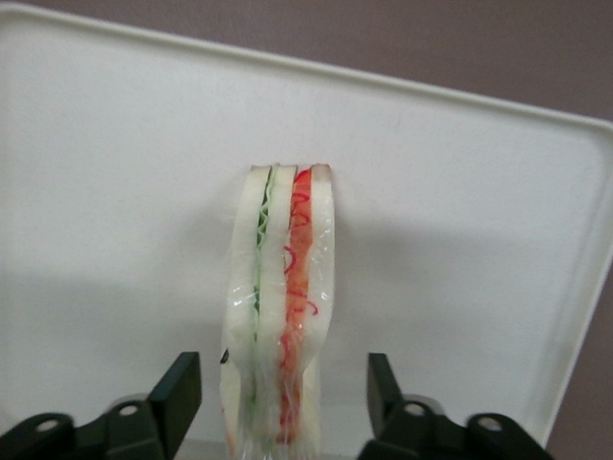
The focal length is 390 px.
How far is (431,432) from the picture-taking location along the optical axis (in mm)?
101

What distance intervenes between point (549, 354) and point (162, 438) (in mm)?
249

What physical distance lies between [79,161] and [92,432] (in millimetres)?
162

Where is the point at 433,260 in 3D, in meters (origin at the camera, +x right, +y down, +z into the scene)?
(0.078, 0.019, 0.240)

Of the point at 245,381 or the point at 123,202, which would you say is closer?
the point at 245,381

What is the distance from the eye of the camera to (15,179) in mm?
223

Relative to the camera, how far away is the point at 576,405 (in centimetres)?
26.4

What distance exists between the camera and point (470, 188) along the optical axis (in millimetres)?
231

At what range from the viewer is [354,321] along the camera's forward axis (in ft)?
0.809

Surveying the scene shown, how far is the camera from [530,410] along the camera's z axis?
0.866ft

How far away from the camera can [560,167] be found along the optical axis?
0.754 feet

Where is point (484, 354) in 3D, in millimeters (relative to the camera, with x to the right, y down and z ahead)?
(118, 82, 254)

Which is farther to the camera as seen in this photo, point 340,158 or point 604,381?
point 604,381

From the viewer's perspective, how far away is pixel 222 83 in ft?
0.709

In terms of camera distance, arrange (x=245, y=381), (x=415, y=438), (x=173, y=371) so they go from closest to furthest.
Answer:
(x=415, y=438) < (x=173, y=371) < (x=245, y=381)

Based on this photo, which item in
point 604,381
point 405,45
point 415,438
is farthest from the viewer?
point 604,381

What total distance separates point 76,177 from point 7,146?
0.125ft

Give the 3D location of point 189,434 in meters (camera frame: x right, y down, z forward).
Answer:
(-0.078, 0.136, 0.259)

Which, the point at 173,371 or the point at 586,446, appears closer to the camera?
the point at 173,371

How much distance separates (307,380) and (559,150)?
195 millimetres

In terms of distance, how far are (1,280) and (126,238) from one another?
0.079 m

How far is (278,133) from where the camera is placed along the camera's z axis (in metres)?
0.222

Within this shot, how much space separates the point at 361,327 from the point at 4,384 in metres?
0.228
